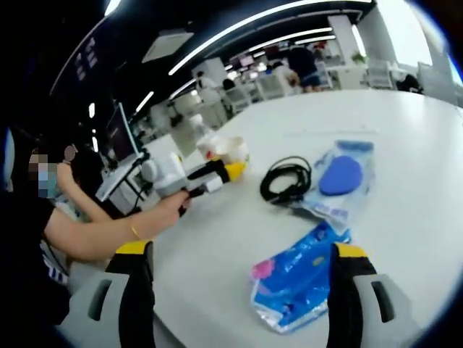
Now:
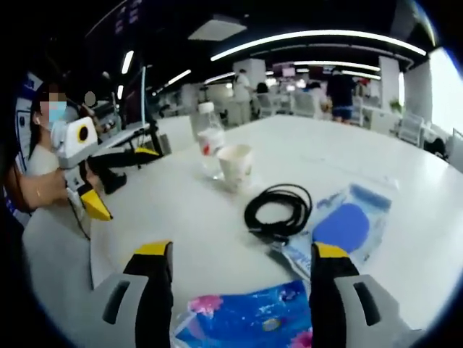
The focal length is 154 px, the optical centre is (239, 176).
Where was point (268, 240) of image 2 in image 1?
[287, 203]
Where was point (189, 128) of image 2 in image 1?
[174, 145]
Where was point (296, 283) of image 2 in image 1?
[322, 224]
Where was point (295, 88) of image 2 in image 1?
[258, 74]
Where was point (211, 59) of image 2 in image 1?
[169, 73]
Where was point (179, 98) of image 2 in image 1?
[151, 122]
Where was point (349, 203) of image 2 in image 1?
[339, 156]
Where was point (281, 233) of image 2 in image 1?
[295, 194]
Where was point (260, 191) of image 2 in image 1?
[265, 171]
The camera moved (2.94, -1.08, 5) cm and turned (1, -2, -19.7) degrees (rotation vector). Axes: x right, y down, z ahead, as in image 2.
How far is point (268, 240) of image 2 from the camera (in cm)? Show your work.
In image 1: (287, 203)
Lens distortion: too large to triangulate
Depth by eye ≈ 20.3 cm
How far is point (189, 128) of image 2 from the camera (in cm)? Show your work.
In image 1: (174, 145)
Lens distortion: too large to triangulate
Depth by eye ≈ 195.7 cm
